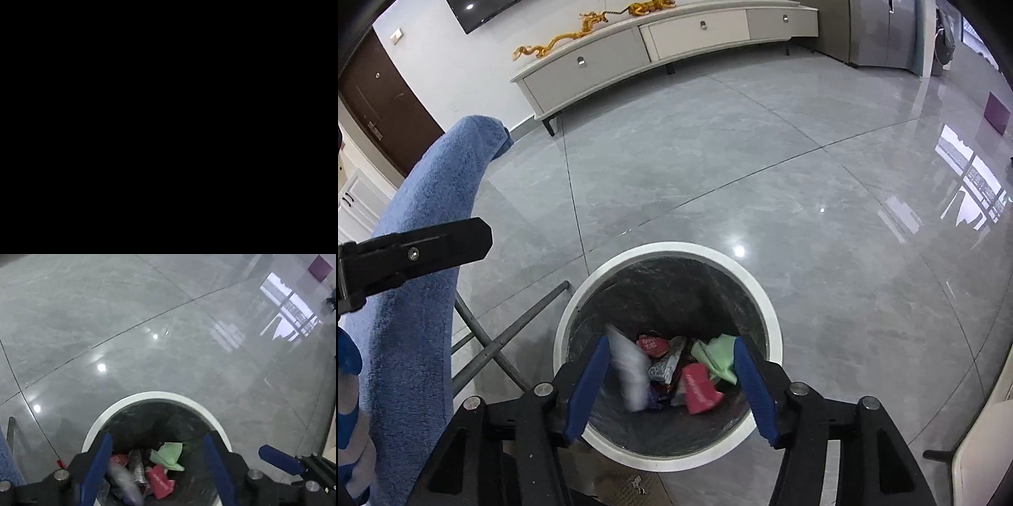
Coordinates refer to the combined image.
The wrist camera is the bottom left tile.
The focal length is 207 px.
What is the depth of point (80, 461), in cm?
8.4
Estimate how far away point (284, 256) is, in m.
1.967
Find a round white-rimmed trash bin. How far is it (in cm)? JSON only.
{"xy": [107, 420], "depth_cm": 30.5}
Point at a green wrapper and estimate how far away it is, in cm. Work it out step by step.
Location: (169, 455)
Endpoints: (149, 457), (180, 457)
Span in pixels = 180 - 149 = 31 px
Real span ≈ 6.7 cm
Depth = focal length × real span / span in pixels = 207 × 6.7 / 31 = 44.7 cm
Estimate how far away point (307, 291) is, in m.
1.572
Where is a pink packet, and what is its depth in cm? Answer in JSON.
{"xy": [159, 482], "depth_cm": 40.4}
